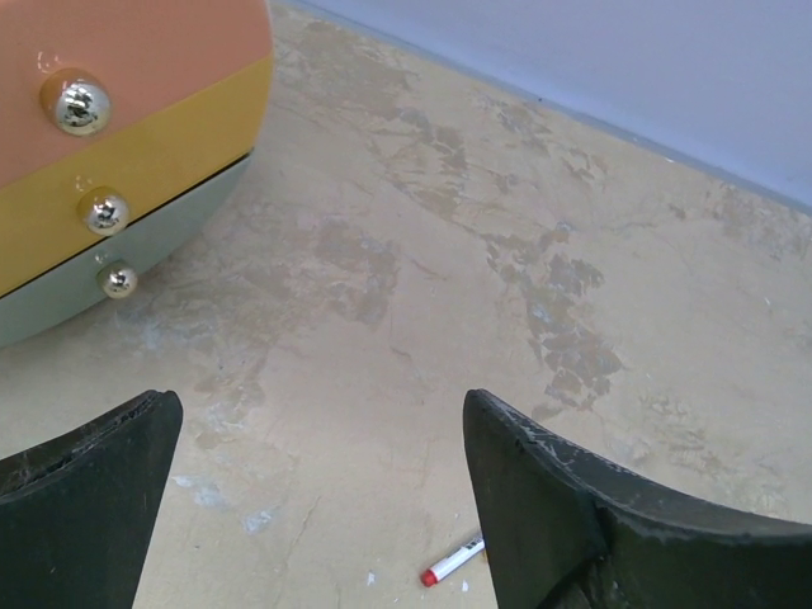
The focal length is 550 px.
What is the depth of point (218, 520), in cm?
35.3
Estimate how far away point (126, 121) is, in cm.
22.7
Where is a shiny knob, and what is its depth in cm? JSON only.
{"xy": [75, 100], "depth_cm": 18.6}
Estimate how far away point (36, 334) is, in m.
0.356
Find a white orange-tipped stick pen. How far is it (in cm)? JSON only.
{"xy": [440, 570], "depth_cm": 37.6}
